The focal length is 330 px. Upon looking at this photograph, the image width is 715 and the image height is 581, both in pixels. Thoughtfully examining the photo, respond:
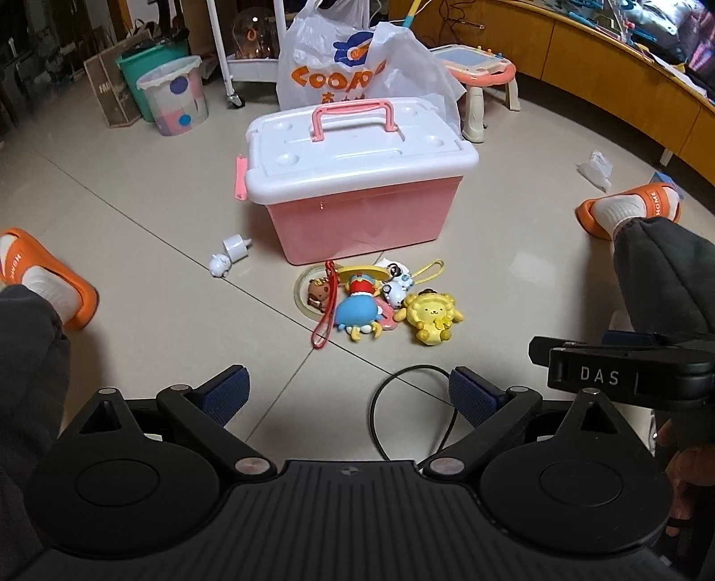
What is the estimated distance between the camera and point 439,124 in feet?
1.315

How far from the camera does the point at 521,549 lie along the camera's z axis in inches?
1.38

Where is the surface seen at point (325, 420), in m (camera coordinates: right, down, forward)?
(-0.027, 0.146, 0.351)

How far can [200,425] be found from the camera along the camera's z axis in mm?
72

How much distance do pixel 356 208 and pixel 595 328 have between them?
39.6 centimetres

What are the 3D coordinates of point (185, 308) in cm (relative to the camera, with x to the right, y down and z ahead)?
(-23.6, 2.6, 43.7)

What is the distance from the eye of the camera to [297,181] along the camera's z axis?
0.332 metres

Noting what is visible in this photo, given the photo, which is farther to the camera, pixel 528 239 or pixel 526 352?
pixel 528 239

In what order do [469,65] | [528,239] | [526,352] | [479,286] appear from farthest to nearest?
[469,65] → [528,239] → [479,286] → [526,352]

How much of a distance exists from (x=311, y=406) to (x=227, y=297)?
0.647ft

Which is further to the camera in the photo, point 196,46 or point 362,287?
point 196,46

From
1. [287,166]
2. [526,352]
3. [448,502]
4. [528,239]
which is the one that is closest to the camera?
[448,502]

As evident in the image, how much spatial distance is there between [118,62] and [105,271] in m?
0.696

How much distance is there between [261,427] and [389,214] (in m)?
0.300

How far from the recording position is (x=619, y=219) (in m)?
0.418

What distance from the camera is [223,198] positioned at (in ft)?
1.871

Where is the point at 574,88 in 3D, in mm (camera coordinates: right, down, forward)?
(662, -594, 673)

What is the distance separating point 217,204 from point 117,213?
259 mm

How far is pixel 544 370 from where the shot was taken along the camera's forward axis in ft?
1.218

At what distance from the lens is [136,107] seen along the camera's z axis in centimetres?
82.5

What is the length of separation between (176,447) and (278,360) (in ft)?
1.115

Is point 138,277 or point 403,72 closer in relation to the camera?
point 138,277

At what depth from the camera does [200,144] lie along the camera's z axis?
2.308 ft
